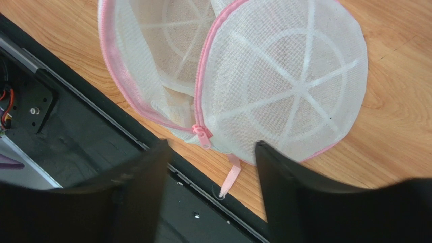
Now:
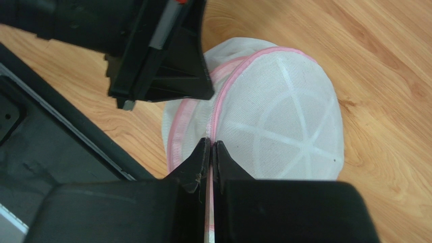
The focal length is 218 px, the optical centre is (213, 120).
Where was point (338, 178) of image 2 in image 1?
[353, 125]
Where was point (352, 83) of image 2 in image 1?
[357, 14]
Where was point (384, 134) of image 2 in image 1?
[407, 65]
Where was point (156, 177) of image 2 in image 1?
[164, 141]
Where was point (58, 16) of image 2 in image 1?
moved
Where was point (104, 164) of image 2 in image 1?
[120, 134]
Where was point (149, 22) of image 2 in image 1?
moved
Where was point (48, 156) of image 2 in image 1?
[77, 131]
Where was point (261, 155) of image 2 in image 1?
[243, 93]
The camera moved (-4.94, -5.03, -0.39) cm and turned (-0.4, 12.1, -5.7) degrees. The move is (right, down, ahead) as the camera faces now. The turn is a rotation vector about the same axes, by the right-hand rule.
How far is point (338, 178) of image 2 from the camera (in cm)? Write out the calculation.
Same point in image 1: (353, 125)
Lens distortion: small
With the camera's turn undone = (353, 125) rotated by (0.4, -12.1, 5.7) degrees = (294, 133)
Shift in y = 133 - 178 = -45 px
Pixels from centre = 133 - 120 = 13 px
Depth = (focal length * move down - pixels from centre * move ahead) / shift = (218 * (-5.03) - 13 * (-0.39)) / (-45) = (-1096.54 - (-5.07)) / (-45) = -1091.47 / (-45) = 24.3 cm
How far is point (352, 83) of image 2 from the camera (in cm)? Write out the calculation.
Same point in image 1: (357, 14)
Lens distortion: small
With the camera's turn undone = (357, 14) rotated by (0.4, -12.1, 5.7) degrees = (307, 35)
Shift in y = 35 - 83 = -48 px
Pixels from centre = 35 - 120 = -85 px
Depth = (focal length * move down - pixels from centre * move ahead) / shift = (218 * (-5.03) - (-85) * (-0.39)) / (-48) = (-1096.54 - 33.15) / (-48) = -1129.69 / (-48) = 23.5 cm
